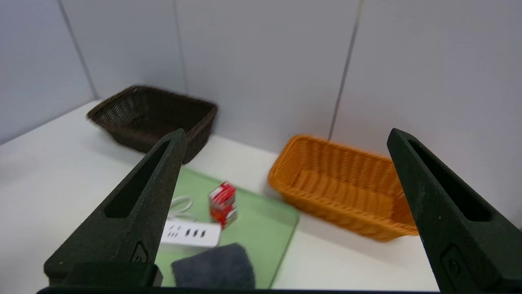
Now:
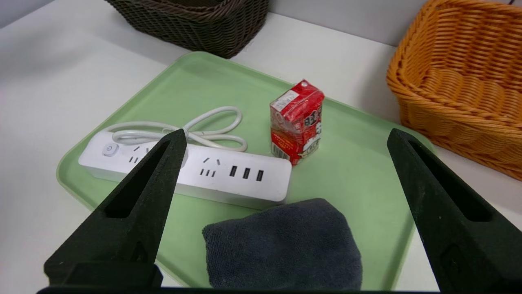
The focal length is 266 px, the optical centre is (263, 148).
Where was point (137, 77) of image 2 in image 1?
[120, 177]
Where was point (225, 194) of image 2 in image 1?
[182, 246]
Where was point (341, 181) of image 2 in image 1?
[250, 235]
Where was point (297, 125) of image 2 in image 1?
[222, 204]
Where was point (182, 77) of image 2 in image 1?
hidden
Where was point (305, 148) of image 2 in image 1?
[227, 217]
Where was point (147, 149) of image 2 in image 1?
hidden
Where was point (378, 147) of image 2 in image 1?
[271, 215]
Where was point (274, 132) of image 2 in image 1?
[211, 210]
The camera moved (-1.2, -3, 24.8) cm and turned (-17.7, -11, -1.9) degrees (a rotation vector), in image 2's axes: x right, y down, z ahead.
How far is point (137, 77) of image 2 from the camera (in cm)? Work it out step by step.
In image 1: (120, 177)
Lens distortion: small
Without the rotation = (120, 177) rotated by (17.7, 11, 1.9) degrees = (179, 91)
Parallax in x = 179 - 137 = 42 px
Pixels from centre = 179 - 263 = -84 px
Depth = (focal length · move right - pixels from centre · move ahead) / parallax = (266 · (-1.2) - (-84) · 24.8) / 42 = (-319.2 - (-2083.2)) / 42 = 1764 / 42 = 42.0 cm
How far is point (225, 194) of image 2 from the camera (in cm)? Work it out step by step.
In image 1: (182, 246)
Lens distortion: small
Without the rotation = (182, 246) rotated by (17.7, 11, 1.9) degrees = (237, 156)
Parallax in y = 156 - 194 = -38 px
Pixels from centre = 156 - 148 = 8 px
Depth = (focal length · move down - pixels from centre · move ahead) / parallax = (266 · (-3) - 8 · 24.8) / (-38) = (-798 - 198.4) / (-38) = -996.4 / (-38) = 26.2 cm
